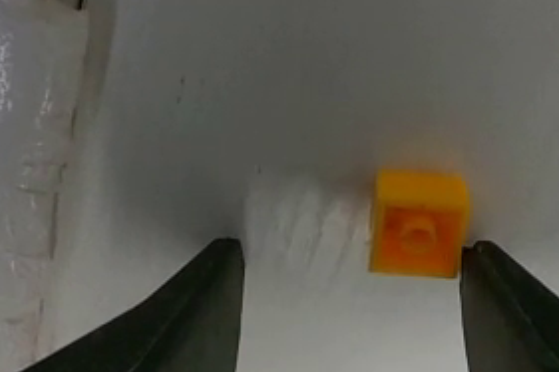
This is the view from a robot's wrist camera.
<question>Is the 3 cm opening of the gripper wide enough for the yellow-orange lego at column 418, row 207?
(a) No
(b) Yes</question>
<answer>b</answer>
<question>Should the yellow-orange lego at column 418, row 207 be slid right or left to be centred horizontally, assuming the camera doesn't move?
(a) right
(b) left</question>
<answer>b</answer>
